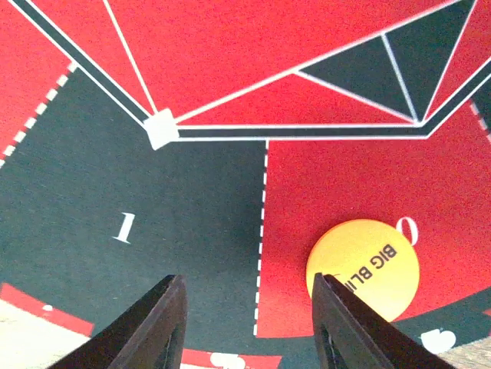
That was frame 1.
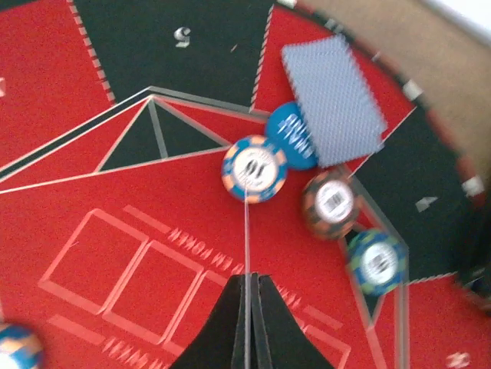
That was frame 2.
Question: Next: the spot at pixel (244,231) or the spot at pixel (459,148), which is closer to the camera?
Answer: The spot at pixel (244,231)

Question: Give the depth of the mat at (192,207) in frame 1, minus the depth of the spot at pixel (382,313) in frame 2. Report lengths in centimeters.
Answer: -7.7 cm

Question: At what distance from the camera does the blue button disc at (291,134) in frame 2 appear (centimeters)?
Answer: 20.8 cm

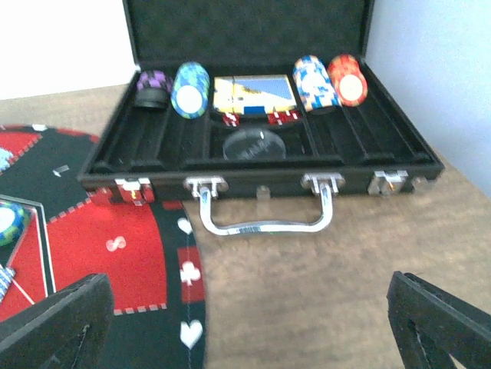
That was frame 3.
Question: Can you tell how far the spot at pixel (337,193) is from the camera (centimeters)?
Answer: 25.7 cm

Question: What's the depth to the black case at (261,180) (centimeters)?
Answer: 24.2 cm

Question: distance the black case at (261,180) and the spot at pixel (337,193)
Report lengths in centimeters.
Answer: 6.9 cm

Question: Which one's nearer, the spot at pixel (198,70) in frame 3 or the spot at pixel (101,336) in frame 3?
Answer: The spot at pixel (101,336) in frame 3

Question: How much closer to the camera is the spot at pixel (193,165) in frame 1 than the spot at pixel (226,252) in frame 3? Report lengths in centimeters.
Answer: 9.8 cm

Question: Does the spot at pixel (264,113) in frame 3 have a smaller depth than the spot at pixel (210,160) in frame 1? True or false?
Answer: False

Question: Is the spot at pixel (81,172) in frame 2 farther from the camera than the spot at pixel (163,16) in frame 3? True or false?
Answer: False

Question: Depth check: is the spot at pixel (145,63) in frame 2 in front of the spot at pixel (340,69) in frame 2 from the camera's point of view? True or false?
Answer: True

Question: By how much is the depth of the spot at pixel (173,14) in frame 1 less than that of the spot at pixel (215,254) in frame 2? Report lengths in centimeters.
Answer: 6.1 cm

